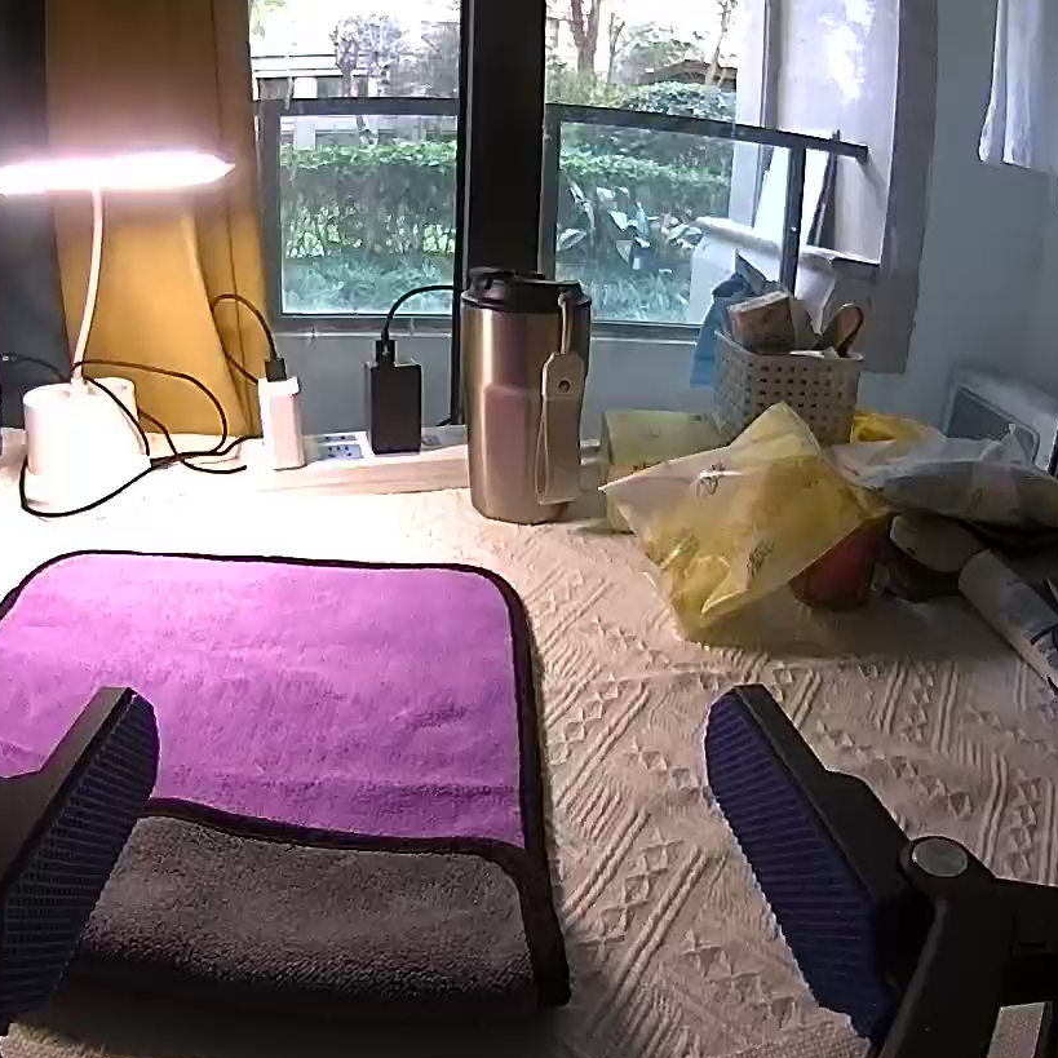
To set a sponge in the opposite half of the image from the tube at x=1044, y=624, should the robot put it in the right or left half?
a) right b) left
b
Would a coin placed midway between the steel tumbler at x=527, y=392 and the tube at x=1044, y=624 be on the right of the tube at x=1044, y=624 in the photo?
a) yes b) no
b
